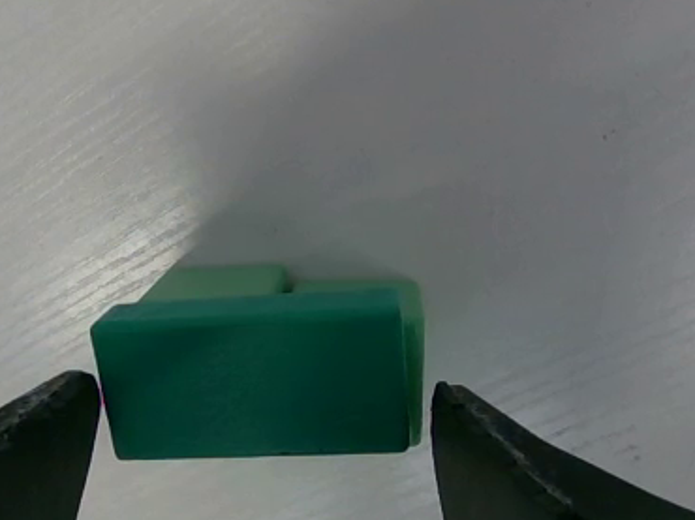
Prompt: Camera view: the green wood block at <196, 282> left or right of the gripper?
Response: Pretty sure it's left.

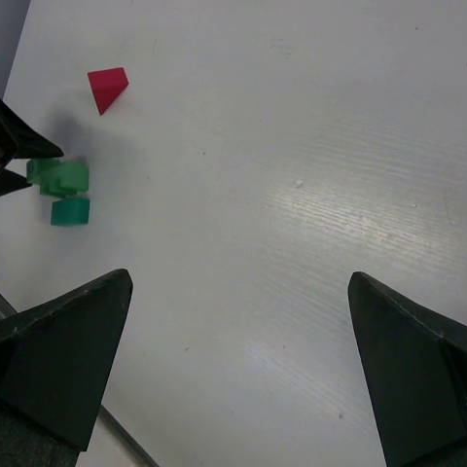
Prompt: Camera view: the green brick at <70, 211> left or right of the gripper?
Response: Pretty sure it's left.

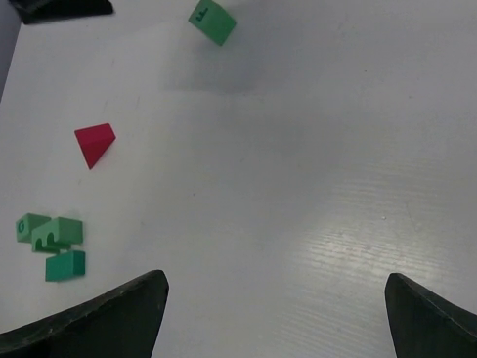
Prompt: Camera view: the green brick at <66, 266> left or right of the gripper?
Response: Pretty sure it's left.

